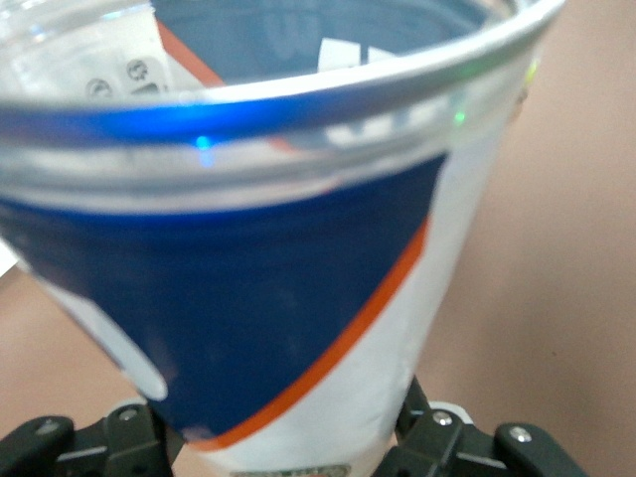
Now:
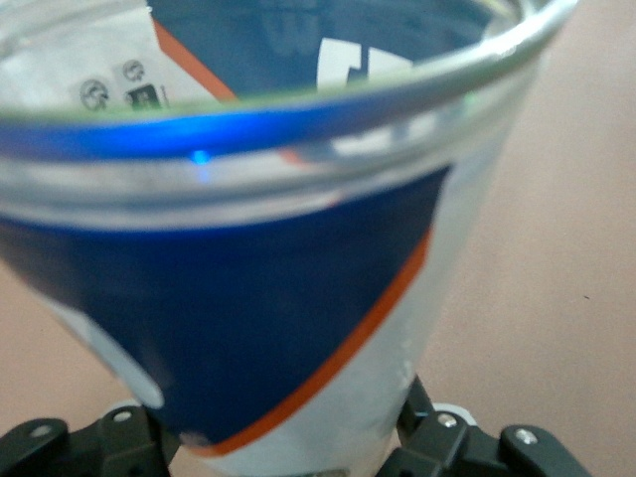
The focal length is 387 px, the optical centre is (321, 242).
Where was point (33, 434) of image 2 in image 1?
on the gripper
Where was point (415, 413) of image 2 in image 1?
on the gripper
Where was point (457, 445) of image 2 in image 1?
on the gripper
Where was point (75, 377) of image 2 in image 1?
hidden
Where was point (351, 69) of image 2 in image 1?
hidden
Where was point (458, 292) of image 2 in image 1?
[460, 351]
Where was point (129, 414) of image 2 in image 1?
on the gripper
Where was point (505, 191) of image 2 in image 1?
[499, 259]
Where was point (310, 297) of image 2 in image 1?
moved
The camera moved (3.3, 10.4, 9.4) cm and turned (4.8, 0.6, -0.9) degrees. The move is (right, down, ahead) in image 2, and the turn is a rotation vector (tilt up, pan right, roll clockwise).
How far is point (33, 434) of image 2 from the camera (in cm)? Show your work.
In image 1: it moves with the camera, so can't triangulate
Estimated depth ≈ 9.1 cm
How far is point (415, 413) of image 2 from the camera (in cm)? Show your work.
In image 1: it moves with the camera, so can't triangulate
Estimated depth ≈ 11.4 cm
